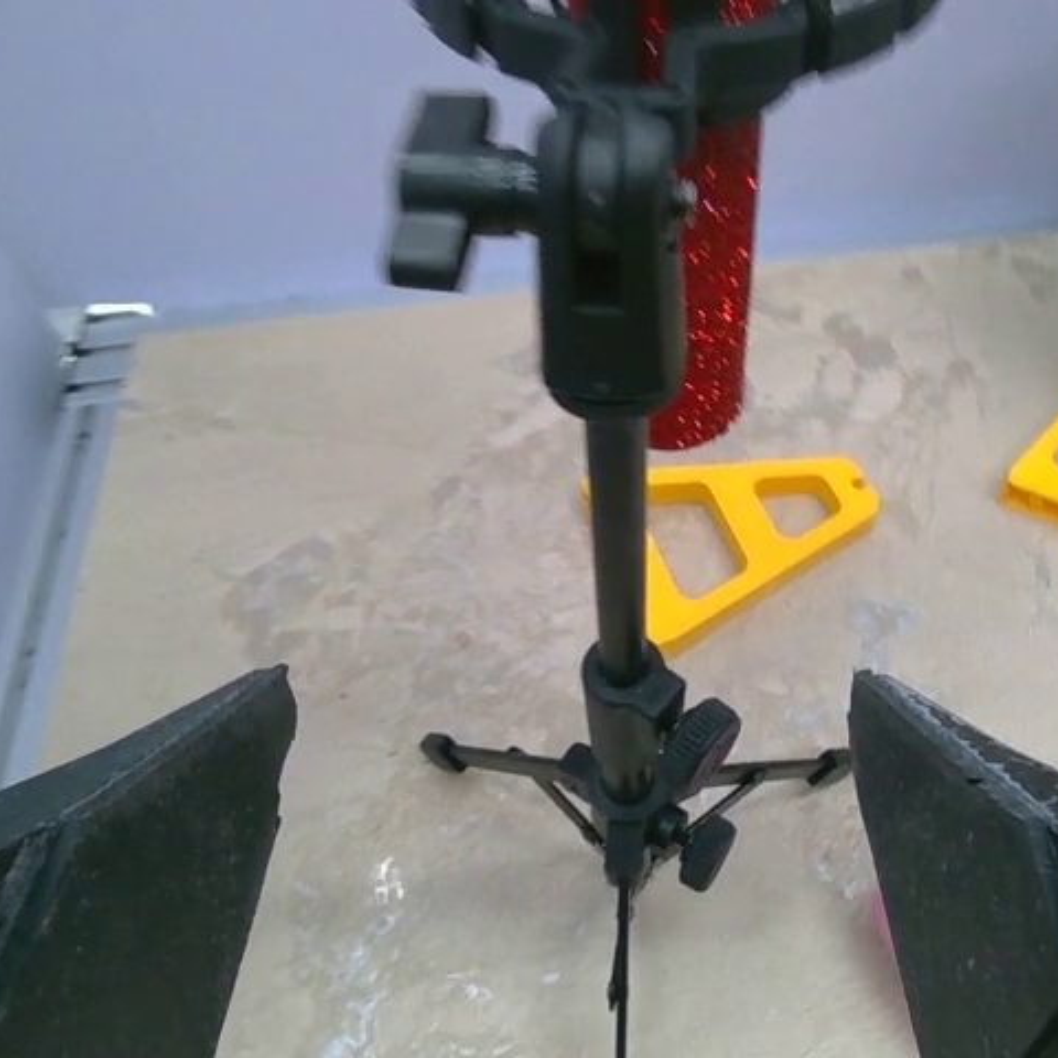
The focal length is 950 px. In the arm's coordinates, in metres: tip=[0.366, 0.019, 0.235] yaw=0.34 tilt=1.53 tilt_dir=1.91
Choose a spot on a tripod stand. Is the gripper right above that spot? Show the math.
Tripod stand: at (589, 192)
Going straight down, the gripper lands at: (613, 972)
Offset right in the picture: about 0.007 m (measured in the arm's xy plane; from this camera angle, the point appears left of the landing spot)
Offset up in the picture: about 0.024 m
Picture right, in the arm's axes = (cos(yaw), sin(yaw)) = (cos(0.34), sin(0.34)) = (0.943, 0.333)
Picture up, in the arm's axes = (-sin(yaw), cos(yaw)) = (-0.333, 0.943)
Move = offset right * picture right + offset up * picture up = 0.007 * (0.943, 0.333) + 0.024 * (-0.333, 0.943) = (-0.001, 0.025) m
Target = tip + move = (0.366, 0.019) + (-0.001, 0.025) = (0.365, 0.044) m
Distance to move = sqrt((-0.001)^2 + 0.025^2) = 0.025 m
Lined up (within 0.02 m)? 0.025 >= 0.02, so no
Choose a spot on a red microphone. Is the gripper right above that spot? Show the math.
Red microphone: at (726, 164)
Going straight down, the gripper lands at: (613, 972)
Offset right in the picture: about 0.032 m
Offset up in the picture: about 0.101 m
Picture right, in the arm's axes = (cos(yaw), sin(yaw)) = (cos(0.34), sin(0.34)) = (0.943, 0.333)
Picture up, in the arm's axes = (-sin(yaw), cos(yaw)) = (-0.333, 0.943)
Move = offset right * picture right + offset up * picture up = 0.032 * (0.943, 0.333) + 0.101 * (-0.333, 0.943) = (-0.003, 0.106) m
Target = tip + move = (0.366, 0.019) + (-0.003, 0.106) = (0.363, 0.125) m
Distance to move = sqrt((-0.003)^2 + 0.106^2) = 0.106 m
Lined up (within 0.02 m)? 0.106 >= 0.02, so no
